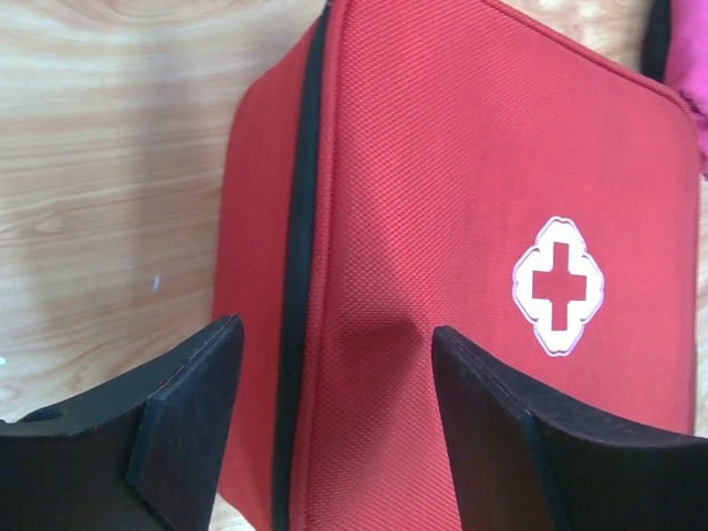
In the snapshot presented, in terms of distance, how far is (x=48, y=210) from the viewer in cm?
18.7

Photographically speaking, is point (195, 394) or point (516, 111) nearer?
point (195, 394)

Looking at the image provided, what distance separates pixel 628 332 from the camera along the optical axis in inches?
9.04

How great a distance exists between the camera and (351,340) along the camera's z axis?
0.14 m

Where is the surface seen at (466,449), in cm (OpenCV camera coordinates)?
(2.5, 4.0, 10.5)

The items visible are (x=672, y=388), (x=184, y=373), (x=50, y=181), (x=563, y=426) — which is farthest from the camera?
(x=672, y=388)

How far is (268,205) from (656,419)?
0.22 metres

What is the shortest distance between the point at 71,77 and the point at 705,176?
0.53 meters

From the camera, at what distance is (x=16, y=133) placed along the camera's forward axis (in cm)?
18.2

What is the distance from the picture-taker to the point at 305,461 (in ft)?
0.45

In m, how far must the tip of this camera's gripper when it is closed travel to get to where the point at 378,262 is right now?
0.03

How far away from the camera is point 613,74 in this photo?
226mm

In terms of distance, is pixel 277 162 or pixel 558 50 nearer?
pixel 277 162

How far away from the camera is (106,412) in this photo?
0.239ft

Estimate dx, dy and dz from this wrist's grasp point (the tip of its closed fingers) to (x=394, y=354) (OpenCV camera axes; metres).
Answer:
(0.019, 0.008, 0.003)

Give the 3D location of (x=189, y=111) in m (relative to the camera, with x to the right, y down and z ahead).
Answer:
(-0.077, -0.072, 0.219)

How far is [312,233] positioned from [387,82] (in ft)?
0.18

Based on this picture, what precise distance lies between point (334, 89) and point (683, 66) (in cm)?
38.3

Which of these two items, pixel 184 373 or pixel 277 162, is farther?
pixel 277 162

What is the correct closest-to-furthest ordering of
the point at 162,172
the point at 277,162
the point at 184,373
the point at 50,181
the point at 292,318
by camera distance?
the point at 184,373 < the point at 292,318 < the point at 277,162 < the point at 50,181 < the point at 162,172

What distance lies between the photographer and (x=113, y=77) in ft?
0.66

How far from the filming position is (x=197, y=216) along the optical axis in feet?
0.72

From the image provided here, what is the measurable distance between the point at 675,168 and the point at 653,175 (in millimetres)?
23

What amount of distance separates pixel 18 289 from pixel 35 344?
0.075 feet

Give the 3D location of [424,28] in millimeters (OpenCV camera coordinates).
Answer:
(24, -81, 163)

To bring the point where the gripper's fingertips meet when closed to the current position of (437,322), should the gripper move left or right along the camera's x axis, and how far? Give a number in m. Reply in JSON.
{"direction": "right", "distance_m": 0.034}

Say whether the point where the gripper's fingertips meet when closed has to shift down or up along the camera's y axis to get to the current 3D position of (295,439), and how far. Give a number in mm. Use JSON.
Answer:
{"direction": "down", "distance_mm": 30}
